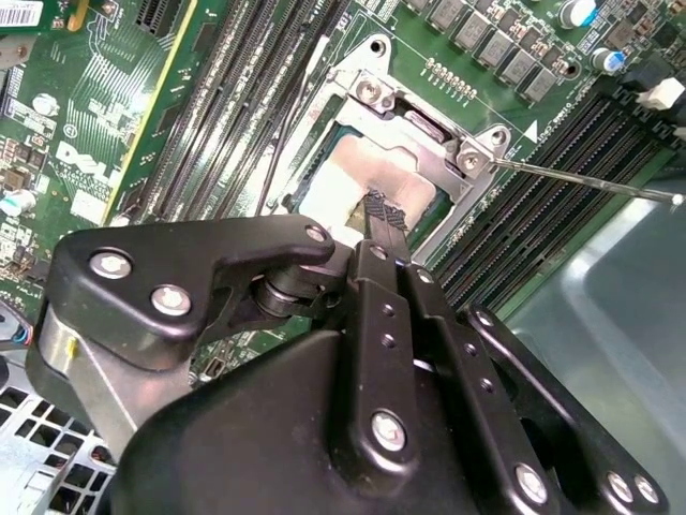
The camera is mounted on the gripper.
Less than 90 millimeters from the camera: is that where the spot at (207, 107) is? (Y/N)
N

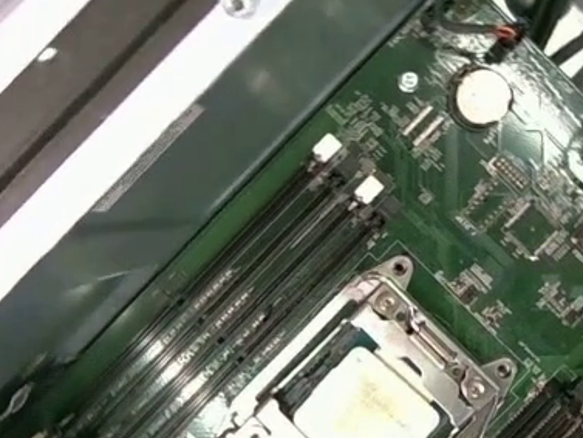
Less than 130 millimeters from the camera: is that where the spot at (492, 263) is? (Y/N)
N

